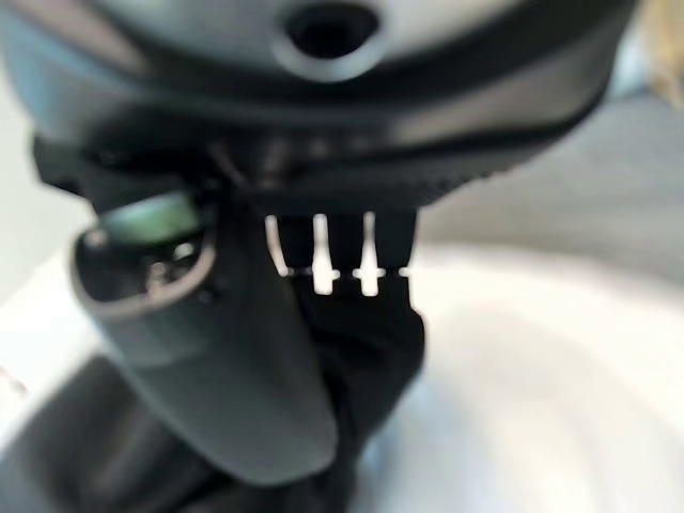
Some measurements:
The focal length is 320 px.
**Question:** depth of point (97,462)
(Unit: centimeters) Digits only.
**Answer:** 12.3

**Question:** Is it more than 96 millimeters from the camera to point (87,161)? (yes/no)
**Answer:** no

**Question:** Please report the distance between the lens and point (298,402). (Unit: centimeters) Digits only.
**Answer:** 8.0

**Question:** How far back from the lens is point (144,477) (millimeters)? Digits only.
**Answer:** 113

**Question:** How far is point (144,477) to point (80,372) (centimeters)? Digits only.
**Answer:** 7.3

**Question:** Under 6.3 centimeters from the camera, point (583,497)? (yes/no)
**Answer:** no

